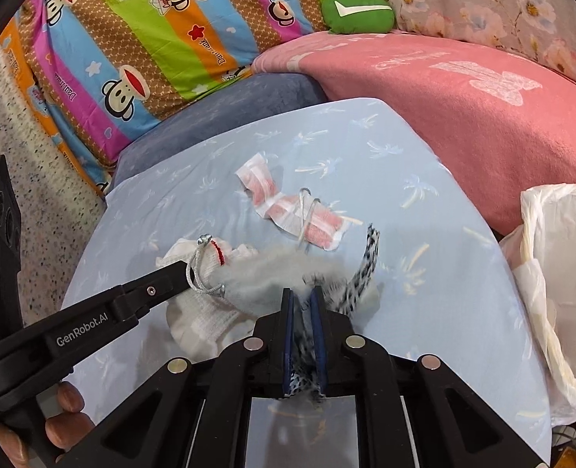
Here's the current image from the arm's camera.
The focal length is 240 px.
Q: how far away is point (227, 129) from the camera in this shot
A: approx. 633 mm
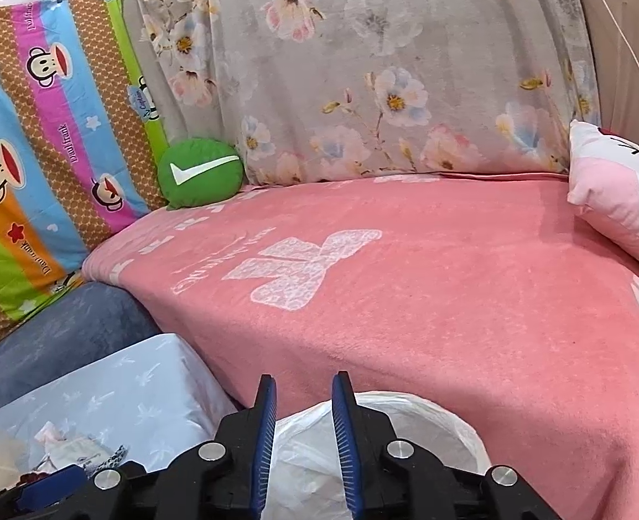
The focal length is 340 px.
Q: how far away is point (526, 396) from the camera in this shot
A: approx. 265 mm
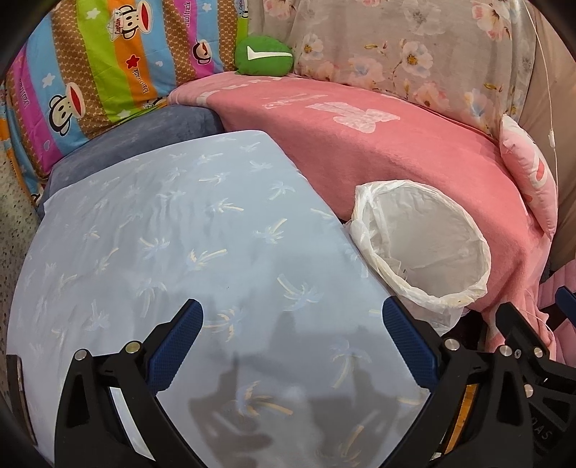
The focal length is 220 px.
Q: how far away is point (307, 399) from the camera in this shot
A: approx. 153 mm
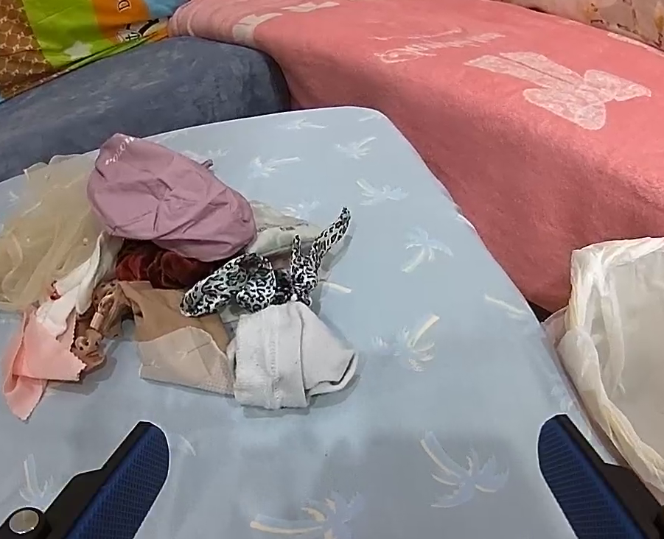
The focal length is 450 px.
Q: how far away is point (241, 518) from the camera in this shot
A: approx. 205 mm
